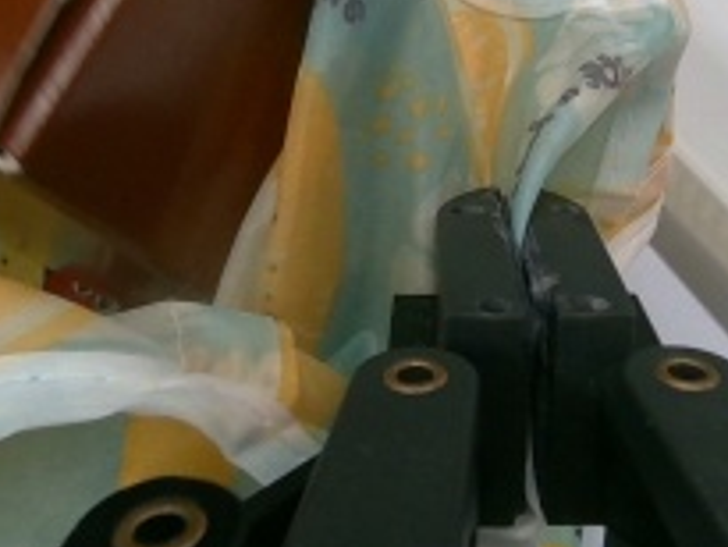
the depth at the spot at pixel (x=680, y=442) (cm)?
6.1 cm

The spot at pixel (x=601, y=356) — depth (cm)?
7.7 cm

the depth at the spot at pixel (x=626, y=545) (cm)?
7.5 cm

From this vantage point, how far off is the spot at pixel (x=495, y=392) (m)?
0.081 m

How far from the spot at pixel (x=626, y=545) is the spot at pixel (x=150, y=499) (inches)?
1.8 in

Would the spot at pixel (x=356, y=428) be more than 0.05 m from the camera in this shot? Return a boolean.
true

